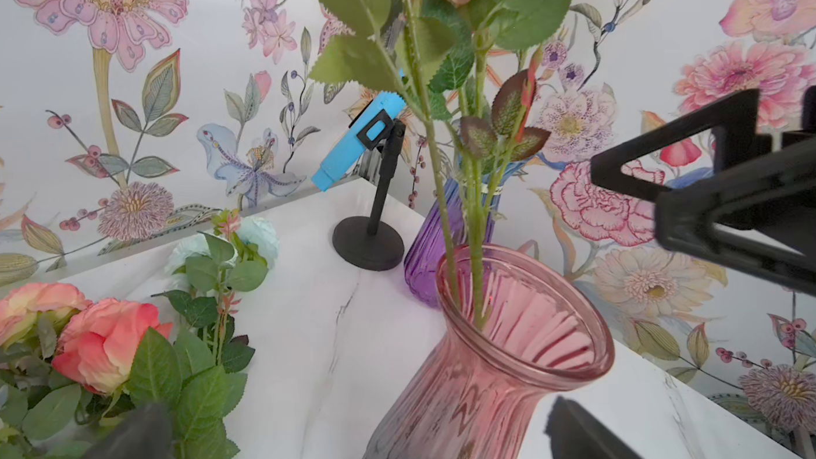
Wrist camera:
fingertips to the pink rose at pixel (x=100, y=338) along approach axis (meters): 0.15
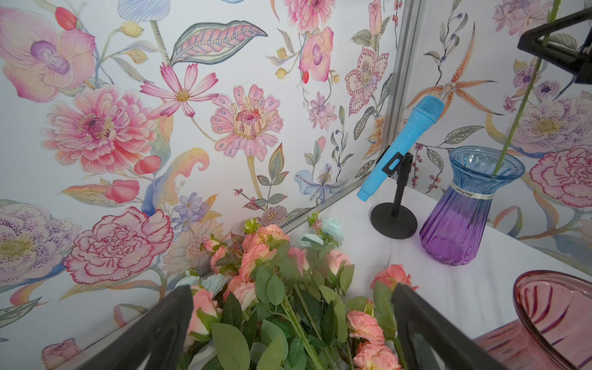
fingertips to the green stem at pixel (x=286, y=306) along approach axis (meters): 0.15
